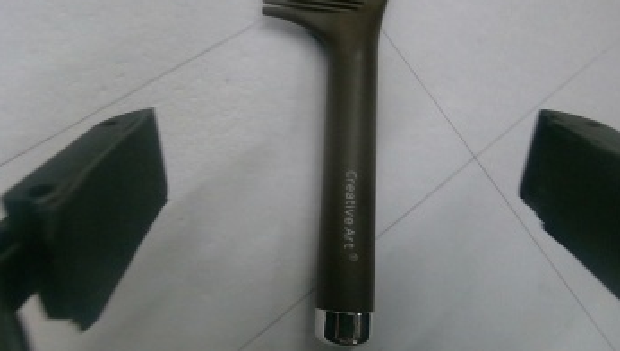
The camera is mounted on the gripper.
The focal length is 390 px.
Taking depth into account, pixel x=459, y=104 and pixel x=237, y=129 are 9.1 centimetres apart.
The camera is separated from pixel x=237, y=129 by 14.2 centimetres.
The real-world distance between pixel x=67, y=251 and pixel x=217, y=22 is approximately 10.9 centimetres.
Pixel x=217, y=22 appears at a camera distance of 14.6 centimetres.
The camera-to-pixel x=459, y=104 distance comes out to 16.0 centimetres.
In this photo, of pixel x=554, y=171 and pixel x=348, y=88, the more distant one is pixel x=348, y=88.
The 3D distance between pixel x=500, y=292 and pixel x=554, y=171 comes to 8.7 centimetres.
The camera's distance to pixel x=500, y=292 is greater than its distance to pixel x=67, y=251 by 8.8 centimetres.
